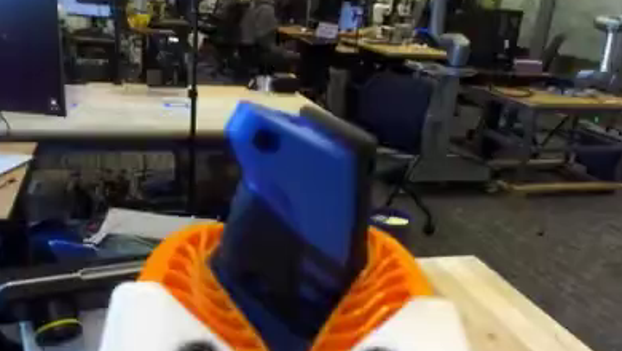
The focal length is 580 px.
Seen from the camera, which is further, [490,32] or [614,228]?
[490,32]

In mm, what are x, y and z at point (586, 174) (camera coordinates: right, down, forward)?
(2274, -2, 4961)

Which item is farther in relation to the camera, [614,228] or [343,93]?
[343,93]

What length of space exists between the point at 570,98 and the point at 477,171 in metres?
0.935

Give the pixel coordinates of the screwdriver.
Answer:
(299, 220)

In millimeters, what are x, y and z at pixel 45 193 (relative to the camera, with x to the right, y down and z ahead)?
(-1290, 89, 2769)

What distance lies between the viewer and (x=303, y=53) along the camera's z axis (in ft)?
17.659

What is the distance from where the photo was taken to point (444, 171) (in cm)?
443.5

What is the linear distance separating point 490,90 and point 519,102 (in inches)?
11.94

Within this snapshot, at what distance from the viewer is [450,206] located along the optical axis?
162.57 inches

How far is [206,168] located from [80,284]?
255.1 centimetres

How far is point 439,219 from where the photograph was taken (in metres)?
3.870

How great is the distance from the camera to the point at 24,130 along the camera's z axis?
6.464ft

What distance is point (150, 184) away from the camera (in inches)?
120.29

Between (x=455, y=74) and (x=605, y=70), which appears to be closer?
(x=455, y=74)

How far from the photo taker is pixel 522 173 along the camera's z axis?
478.5cm

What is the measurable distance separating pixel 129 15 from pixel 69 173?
229.0cm

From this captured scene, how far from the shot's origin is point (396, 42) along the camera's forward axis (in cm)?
515.3
